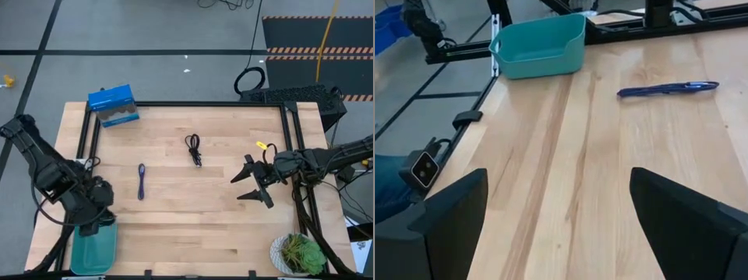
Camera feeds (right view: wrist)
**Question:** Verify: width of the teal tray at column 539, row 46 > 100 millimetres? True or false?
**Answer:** True

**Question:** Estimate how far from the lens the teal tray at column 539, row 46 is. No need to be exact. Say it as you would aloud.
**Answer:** Six hundred thirty-seven millimetres

